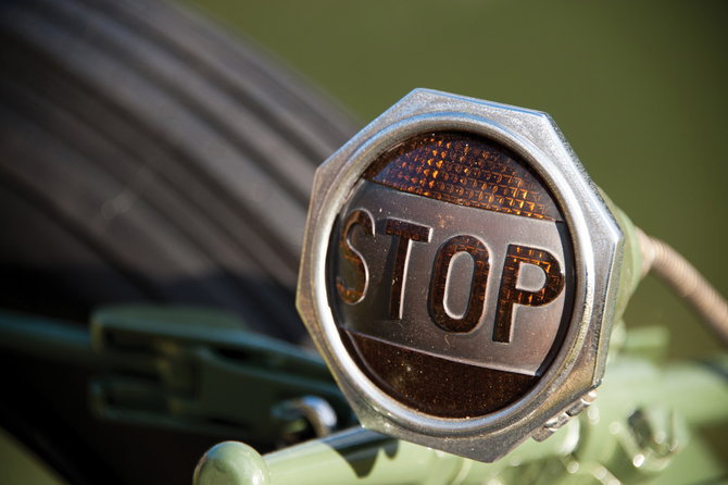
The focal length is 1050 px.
Width-wise, the chrome housing at (x=587, y=259) comes in at 9.4 centimeters.
Lengthwise, the letter s at (x=354, y=257) comes in at around 2.6 centimeters.
Measured along its longest side, the amber lens at (x=481, y=190) is about 7.4 centimeters.
